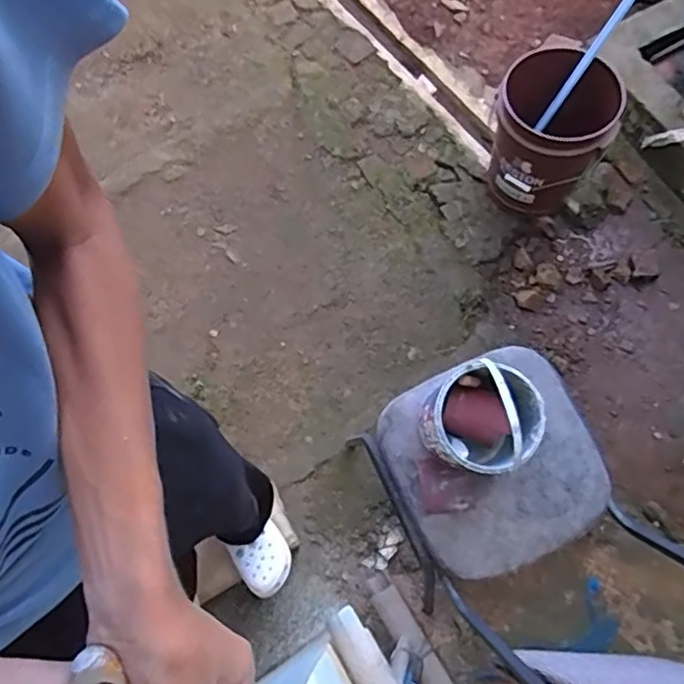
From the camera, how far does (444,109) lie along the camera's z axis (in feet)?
6.55

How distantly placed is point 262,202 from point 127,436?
1.61 m

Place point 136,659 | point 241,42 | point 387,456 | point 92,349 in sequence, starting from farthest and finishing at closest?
point 241,42
point 387,456
point 92,349
point 136,659

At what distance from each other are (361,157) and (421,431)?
1.06 meters

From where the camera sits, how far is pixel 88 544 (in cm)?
36.4

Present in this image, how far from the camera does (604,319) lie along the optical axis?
1784mm

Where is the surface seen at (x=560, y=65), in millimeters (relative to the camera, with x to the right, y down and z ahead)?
(575, -726, 1617)

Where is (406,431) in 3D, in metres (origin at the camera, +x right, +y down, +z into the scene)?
(0.127, 0.175, 1.209)

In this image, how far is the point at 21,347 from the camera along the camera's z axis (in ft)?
1.07

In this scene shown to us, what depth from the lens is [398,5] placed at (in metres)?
2.19

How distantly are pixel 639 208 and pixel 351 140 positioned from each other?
90.5 centimetres

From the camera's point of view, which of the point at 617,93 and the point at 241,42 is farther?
the point at 241,42

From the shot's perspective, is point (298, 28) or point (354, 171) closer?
point (354, 171)

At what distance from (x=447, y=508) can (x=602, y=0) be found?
1917mm

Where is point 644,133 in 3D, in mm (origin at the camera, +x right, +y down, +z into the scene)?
(908, -627, 1847)

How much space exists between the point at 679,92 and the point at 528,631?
1610 millimetres

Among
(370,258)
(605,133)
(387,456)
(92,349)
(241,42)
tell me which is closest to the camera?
(92,349)

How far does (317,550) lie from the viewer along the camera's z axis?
1572 mm

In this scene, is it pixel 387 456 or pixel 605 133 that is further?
pixel 605 133

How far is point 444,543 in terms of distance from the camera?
1.17 metres

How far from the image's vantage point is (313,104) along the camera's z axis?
2002 mm

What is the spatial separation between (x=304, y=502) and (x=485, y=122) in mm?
1298

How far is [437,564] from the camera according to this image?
118.4cm
